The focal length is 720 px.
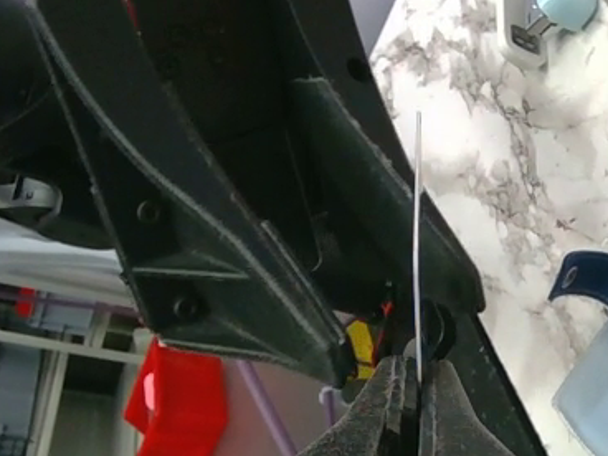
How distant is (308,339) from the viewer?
16.8 cm

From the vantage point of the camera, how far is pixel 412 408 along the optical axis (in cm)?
10.9

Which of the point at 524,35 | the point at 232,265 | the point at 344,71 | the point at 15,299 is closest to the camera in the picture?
the point at 232,265

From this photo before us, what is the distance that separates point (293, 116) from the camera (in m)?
0.221

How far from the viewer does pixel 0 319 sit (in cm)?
256.6

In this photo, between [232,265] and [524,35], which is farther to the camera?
[524,35]

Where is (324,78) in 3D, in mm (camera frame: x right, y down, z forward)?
(7, -42, 208)

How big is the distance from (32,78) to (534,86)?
248mm

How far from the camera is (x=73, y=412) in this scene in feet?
8.405

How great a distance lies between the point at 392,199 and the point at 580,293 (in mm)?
126

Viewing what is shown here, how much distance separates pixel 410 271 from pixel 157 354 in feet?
2.217

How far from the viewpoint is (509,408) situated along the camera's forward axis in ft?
1.088

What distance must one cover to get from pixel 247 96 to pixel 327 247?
51mm

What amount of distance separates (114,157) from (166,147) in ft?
0.078

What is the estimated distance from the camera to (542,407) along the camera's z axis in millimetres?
311

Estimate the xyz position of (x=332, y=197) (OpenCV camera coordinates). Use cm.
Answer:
(1.0, -0.9, 22.1)

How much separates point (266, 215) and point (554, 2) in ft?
0.691

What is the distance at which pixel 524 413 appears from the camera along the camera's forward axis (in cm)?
32.3

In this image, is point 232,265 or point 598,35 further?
point 598,35

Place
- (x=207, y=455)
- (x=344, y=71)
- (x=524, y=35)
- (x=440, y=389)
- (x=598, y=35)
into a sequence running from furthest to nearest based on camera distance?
1. (x=207, y=455)
2. (x=524, y=35)
3. (x=598, y=35)
4. (x=344, y=71)
5. (x=440, y=389)

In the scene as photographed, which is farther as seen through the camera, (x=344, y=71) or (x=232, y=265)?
(x=344, y=71)

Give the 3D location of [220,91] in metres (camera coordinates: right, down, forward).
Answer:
(-0.022, -0.038, 0.215)

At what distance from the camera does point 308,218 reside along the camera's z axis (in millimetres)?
227
